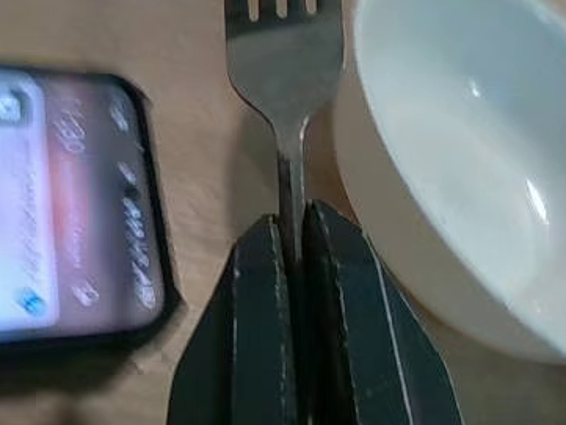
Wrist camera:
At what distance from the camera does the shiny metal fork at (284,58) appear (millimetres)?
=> 118
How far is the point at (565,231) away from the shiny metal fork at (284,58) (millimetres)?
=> 148
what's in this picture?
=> A dark gripper is holding a metal fork over a tan surface, with a lit-up phone on the left and a white bowl on the right.
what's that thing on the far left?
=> It's a phone with its screen on.
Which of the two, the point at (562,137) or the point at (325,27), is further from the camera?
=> point at (562,137)
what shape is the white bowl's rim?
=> The part in view is curved, so it looks round.
